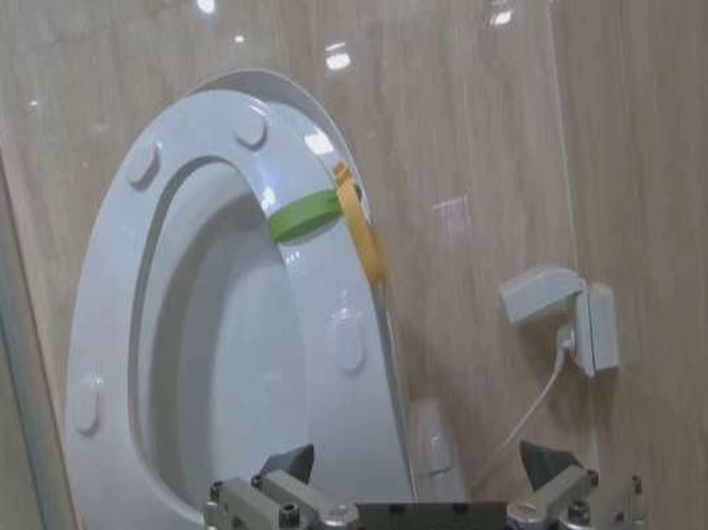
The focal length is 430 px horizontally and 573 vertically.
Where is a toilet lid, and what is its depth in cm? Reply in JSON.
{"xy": [229, 344], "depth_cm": 55.8}
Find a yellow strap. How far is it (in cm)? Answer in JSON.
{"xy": [367, 242], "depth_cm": 44.3}
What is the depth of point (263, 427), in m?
0.548
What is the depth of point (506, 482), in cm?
81.4
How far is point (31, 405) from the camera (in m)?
0.886
